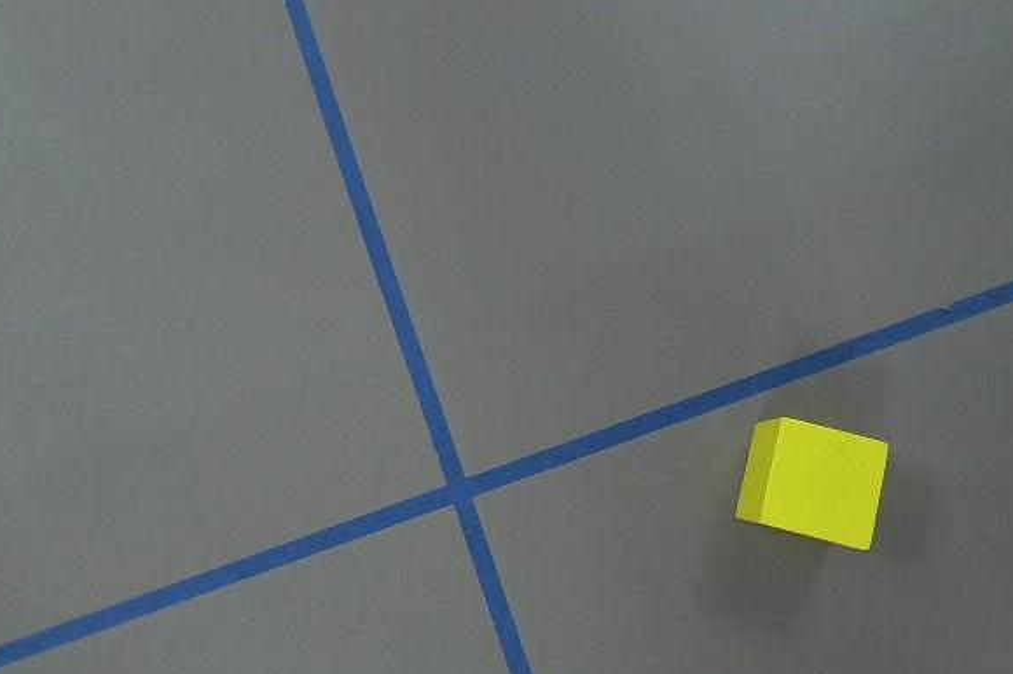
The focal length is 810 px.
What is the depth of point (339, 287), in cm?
42.9
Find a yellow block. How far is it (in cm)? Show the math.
Position in the image: (811, 477)
Opposite edges: (800, 534), (826, 429)
Apparent size = √((826 − 800)² + (534 − 429)²) = 108 px
Physical size ≈ 4.8 cm
Distance = focal length × physical size / apparent size = 810 × 4.8 / 108 = 36.0 cm
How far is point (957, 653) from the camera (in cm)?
40.1
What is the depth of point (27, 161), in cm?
44.1
